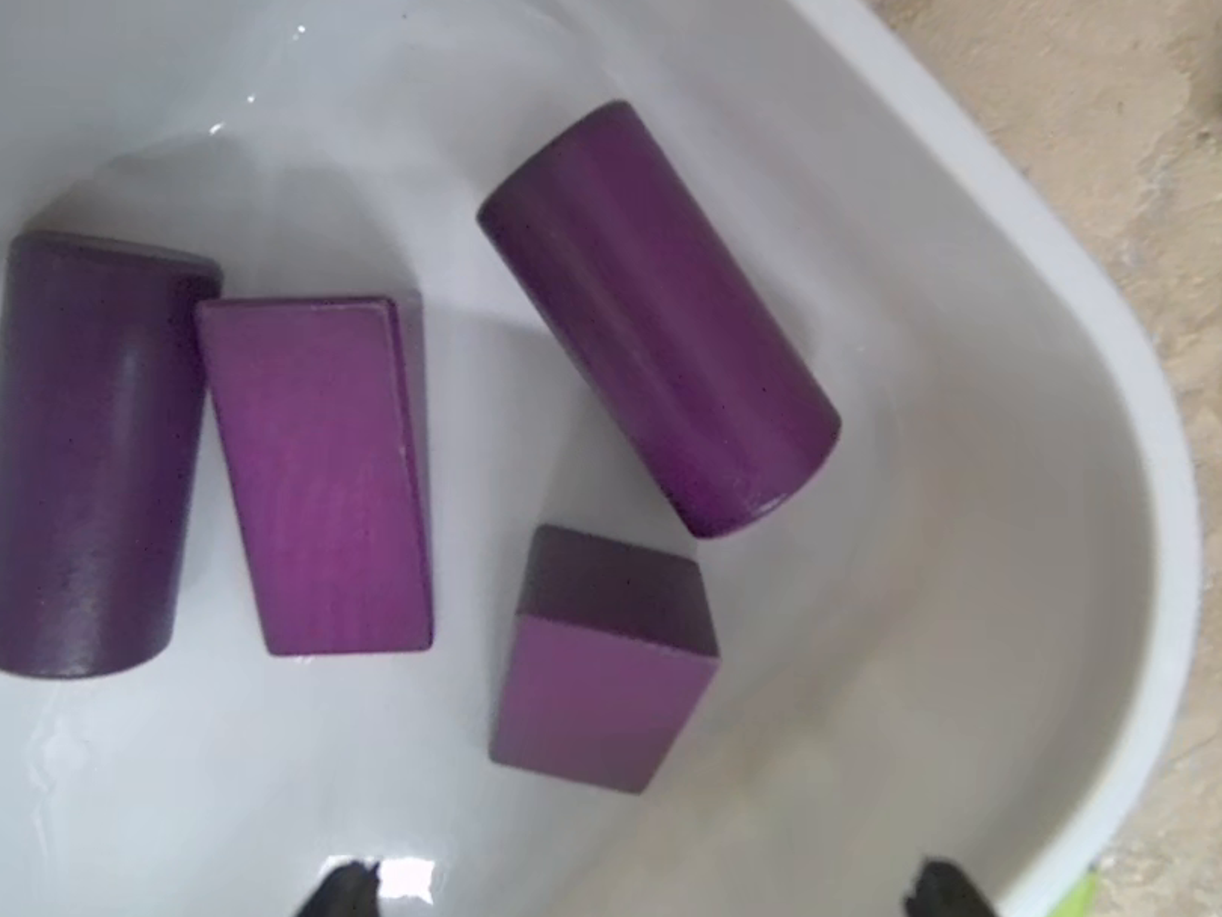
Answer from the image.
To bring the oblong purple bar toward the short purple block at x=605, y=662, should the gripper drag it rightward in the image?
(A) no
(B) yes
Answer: B
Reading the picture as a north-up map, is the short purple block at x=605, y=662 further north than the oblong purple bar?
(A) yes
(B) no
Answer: B
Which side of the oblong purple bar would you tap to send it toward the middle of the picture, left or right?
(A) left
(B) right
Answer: A
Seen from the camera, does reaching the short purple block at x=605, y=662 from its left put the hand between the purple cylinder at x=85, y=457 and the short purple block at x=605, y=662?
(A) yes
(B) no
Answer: A
